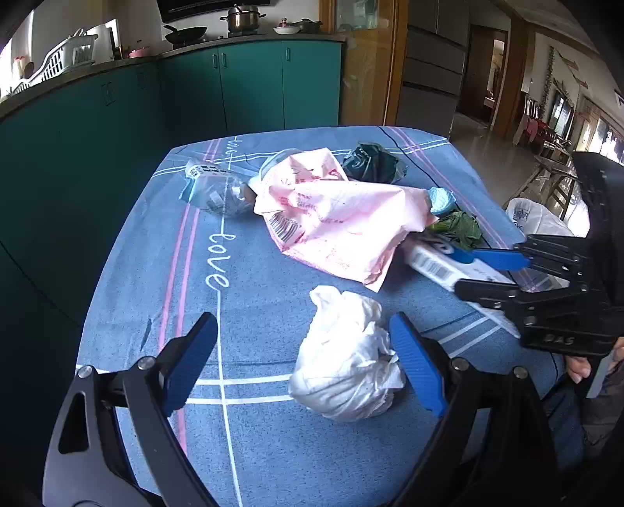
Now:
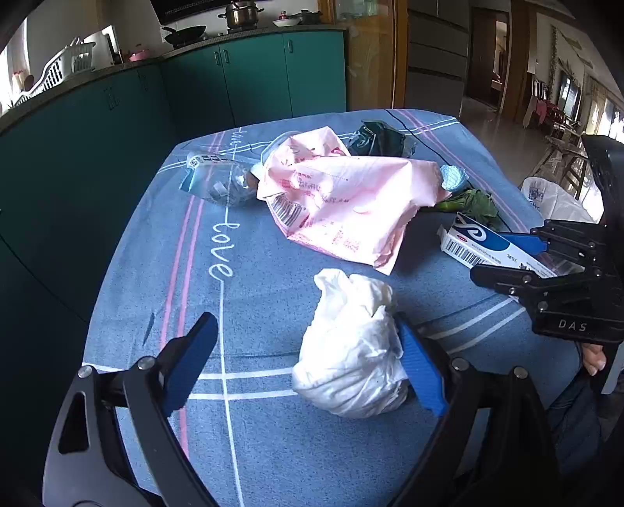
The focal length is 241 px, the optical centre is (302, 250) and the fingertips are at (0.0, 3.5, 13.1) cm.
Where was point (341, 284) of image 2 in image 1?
[334, 300]
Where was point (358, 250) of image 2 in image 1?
[349, 268]
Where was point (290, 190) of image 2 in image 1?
[288, 207]
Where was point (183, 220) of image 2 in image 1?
[179, 228]
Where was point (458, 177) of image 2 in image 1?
[445, 199]
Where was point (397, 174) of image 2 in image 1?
[390, 201]
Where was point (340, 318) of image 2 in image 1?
[333, 331]
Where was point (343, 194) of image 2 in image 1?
[339, 215]
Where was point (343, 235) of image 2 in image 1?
[335, 253]
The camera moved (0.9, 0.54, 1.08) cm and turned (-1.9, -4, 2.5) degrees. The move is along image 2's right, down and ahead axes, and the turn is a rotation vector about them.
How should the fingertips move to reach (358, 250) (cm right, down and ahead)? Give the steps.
Same point in image 1: (349, 268)
Lens distortion: small
Corrected for the turn = (349, 268) rotated by (1.9, 4, -2.5) degrees = (367, 258)
Parallax in x = 367 − 358 = 9 px, too small to triangulate
Depth by eye ≈ 15.2 cm
Right of the camera = (x − centre x) × depth / focal length = (358 − 302) × 15.2 / 241 = 3.5 cm
Down from the camera = (y − centre y) × depth / focal length = (250 − 250) × 15.2 / 241 = 0.0 cm
From the fingertips = (right, down, depth) − fingertips = (3.5, 0.0, 15.2) − (0.0, 3.5, 13.1) = (3.5, -3.5, 2.1) cm
If I closed now, would that point be between the fingertips? no
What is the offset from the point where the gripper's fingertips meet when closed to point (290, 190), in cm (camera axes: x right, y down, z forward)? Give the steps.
Same point in image 1: (288, 207)
Lens distortion: small
Corrected for the turn = (288, 207) rotated by (1.9, 4, -2.5) degrees = (303, 199)
Parallax in x = 303 − 290 = 13 px
Pixels from centre = 303 − 302 = 1 px
Depth = (focal length × move right − pixels from centre × move ahead) / parallax = (241 × 0.9 − 1 × 1.08) / 13 = (216.9 − 1.08) / 13 = 215.82 / 13 = 16.6 cm
Right of the camera ≈ -0.9 cm
Down from the camera ≈ -4.3 cm
From the fingertips = (right, down, depth) − fingertips = (-0.9, -4.3, 16.6) − (0.0, 3.5, 13.1) = (-0.9, -7.8, 3.5) cm
If I closed now, would that point be between the fingertips? no
